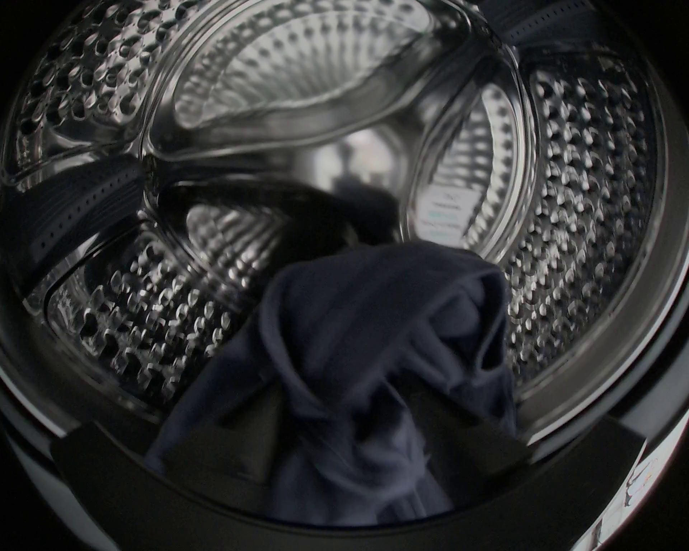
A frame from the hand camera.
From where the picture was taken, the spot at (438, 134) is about 0.135 metres away.
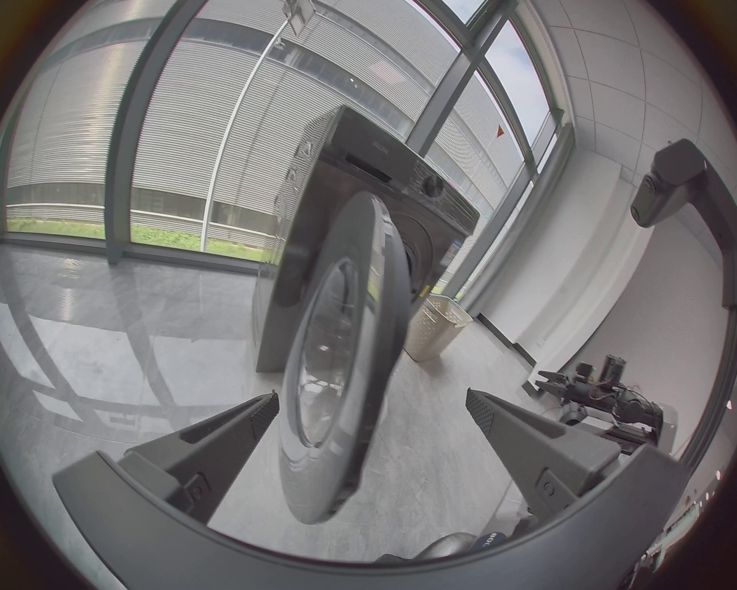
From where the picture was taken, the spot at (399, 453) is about 0.636 metres away.
